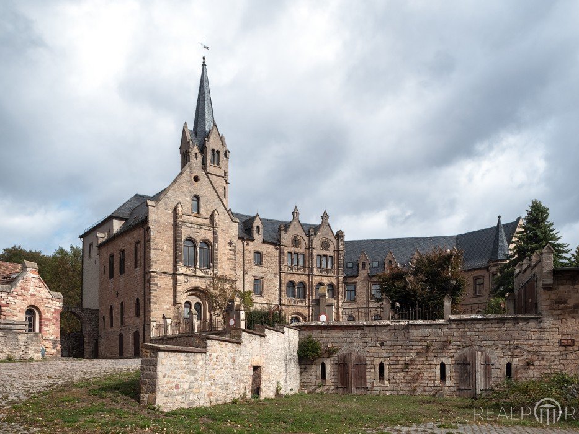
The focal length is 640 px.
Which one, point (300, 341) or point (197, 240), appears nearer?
point (300, 341)

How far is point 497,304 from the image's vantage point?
4138 cm

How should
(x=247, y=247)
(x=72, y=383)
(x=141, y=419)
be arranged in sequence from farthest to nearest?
(x=247, y=247), (x=72, y=383), (x=141, y=419)

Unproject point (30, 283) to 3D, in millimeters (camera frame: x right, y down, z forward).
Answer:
(-14302, 3680, 35477)

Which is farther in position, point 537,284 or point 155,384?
point 537,284

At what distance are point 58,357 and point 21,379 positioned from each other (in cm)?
1222

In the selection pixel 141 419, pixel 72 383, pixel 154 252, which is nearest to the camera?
pixel 141 419

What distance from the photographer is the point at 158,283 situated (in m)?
41.5

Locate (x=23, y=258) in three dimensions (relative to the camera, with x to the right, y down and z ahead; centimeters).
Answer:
(-2731, 430, 6600)

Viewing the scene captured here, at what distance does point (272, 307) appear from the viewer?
178ft

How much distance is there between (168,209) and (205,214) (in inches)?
120

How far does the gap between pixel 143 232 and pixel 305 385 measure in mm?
17601

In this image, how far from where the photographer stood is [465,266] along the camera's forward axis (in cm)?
6026

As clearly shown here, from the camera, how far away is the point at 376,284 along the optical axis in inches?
2393

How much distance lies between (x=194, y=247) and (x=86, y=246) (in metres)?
15.3

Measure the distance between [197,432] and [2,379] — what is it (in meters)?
9.83

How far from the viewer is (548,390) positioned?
2201cm

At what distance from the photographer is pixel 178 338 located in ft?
74.9

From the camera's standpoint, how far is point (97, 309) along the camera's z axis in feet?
162

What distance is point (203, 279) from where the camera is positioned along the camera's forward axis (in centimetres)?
4368

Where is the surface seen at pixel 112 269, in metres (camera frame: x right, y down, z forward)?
(-13.10, 3.88, 47.59)

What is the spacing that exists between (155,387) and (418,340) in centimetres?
1610

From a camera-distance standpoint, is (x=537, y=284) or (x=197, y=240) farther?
(x=197, y=240)
